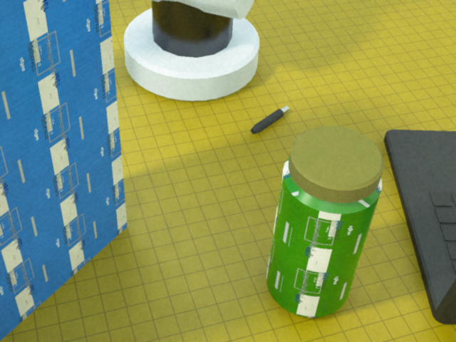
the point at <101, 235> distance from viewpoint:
513 millimeters.
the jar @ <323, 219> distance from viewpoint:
408 millimeters.
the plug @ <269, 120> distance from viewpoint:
637 millimeters.
